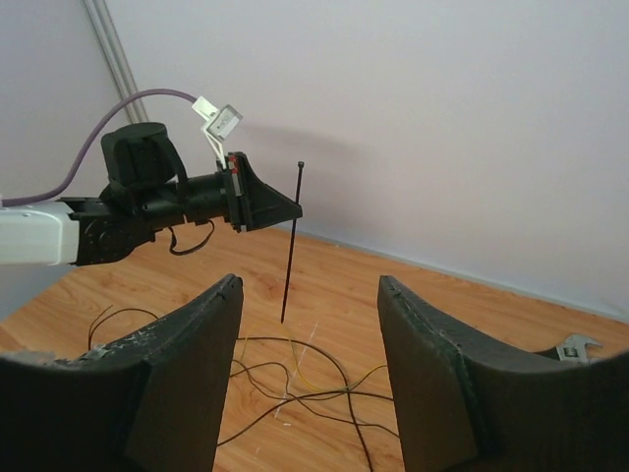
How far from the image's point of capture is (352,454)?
1.497ft

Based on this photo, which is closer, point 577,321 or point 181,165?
point 181,165

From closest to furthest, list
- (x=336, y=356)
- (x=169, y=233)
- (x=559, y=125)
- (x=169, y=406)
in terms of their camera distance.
(x=169, y=406) → (x=559, y=125) → (x=336, y=356) → (x=169, y=233)

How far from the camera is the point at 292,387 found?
20.98 inches

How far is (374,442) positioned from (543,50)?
51.1 cm

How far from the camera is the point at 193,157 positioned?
2.920ft

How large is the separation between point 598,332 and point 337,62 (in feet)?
1.819

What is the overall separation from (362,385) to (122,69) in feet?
2.615

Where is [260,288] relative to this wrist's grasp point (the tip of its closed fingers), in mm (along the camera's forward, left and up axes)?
(547, 86, -80)

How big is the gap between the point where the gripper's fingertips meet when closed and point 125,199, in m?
0.347

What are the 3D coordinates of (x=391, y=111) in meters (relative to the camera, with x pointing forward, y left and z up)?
(0.581, -0.122, 0.186)

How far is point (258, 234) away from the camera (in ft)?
2.706

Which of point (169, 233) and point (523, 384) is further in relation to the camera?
point (169, 233)

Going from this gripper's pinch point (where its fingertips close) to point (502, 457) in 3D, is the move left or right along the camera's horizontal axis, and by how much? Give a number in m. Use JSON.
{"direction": "right", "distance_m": 0.036}

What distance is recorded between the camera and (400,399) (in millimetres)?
113

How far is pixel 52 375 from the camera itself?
43mm

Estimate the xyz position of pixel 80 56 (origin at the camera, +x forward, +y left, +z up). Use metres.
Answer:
(0.756, 0.463, 0.354)

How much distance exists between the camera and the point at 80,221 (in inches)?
15.22

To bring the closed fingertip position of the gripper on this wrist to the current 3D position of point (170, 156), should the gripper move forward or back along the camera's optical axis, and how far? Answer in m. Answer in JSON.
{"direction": "forward", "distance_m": 0.283}

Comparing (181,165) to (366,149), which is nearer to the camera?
(181,165)

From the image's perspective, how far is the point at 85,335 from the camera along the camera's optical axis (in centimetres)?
64.6

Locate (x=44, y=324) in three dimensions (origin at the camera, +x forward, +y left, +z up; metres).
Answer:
(0.679, 0.479, -0.162)

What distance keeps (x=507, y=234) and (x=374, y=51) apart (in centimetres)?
34.6

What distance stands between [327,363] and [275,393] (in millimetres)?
86

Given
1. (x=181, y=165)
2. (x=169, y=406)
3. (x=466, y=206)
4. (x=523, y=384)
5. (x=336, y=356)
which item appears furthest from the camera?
(x=466, y=206)

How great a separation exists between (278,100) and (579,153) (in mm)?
463

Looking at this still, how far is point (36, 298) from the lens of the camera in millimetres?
733
